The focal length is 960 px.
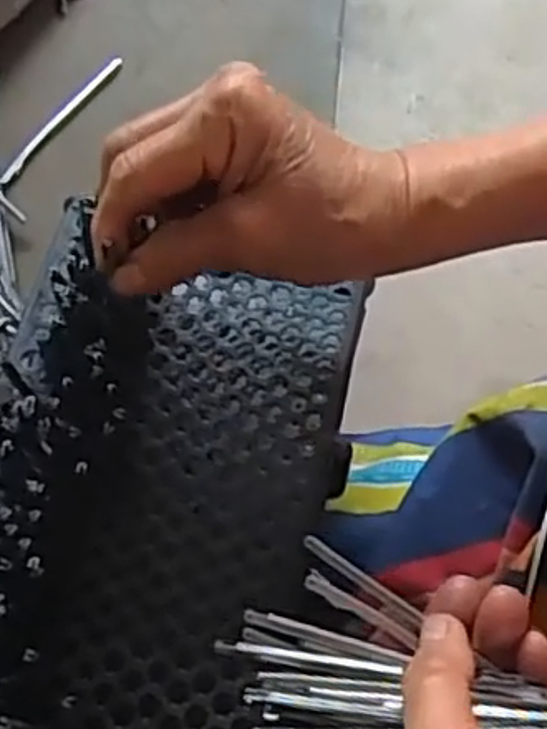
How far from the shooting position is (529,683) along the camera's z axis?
0.338 m

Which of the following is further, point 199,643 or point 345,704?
point 199,643

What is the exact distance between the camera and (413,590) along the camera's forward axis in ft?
1.513

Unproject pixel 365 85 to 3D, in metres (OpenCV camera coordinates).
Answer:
(0.115, -0.348, 1.175)

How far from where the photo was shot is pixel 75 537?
492 millimetres

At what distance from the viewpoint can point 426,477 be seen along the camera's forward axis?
47.1 centimetres

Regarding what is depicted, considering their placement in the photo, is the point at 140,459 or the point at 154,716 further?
the point at 140,459

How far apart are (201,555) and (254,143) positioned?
238 mm

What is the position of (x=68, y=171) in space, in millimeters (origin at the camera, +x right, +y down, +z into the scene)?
(-118, -112, 549)

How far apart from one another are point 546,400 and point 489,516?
0.060m

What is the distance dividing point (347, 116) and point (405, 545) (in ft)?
2.604

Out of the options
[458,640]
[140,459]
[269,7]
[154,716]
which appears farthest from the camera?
[269,7]

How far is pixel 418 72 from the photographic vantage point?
1205mm

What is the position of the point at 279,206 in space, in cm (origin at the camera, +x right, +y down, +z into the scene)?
(0.2, -5.4, 32.5)

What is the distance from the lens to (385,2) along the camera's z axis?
1.240 metres

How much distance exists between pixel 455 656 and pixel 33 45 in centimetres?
43.1

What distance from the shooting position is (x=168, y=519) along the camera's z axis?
0.495m

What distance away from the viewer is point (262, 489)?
49.8cm

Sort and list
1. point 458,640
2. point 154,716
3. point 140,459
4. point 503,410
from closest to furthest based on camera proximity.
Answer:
point 458,640
point 154,716
point 503,410
point 140,459

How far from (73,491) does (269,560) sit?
0.346 ft

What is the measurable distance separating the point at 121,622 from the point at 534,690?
0.687 ft

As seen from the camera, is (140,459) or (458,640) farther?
(140,459)

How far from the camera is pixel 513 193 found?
34.3 cm
